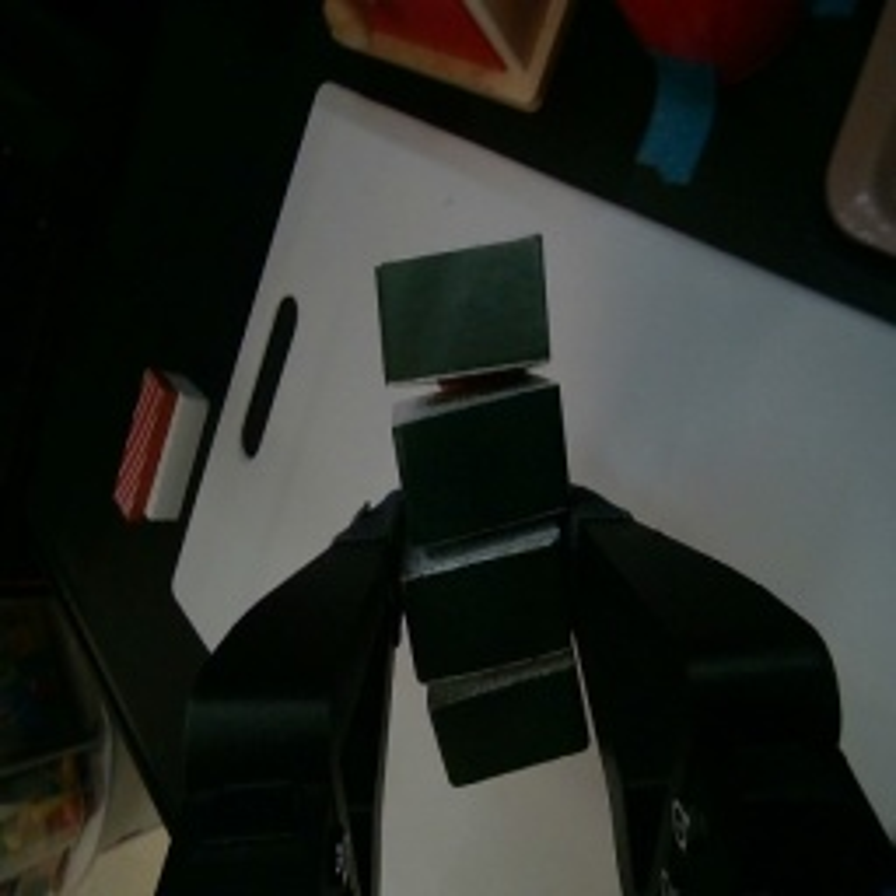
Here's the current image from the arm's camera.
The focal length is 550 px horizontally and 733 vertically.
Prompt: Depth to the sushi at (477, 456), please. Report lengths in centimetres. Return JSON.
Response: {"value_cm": 11}

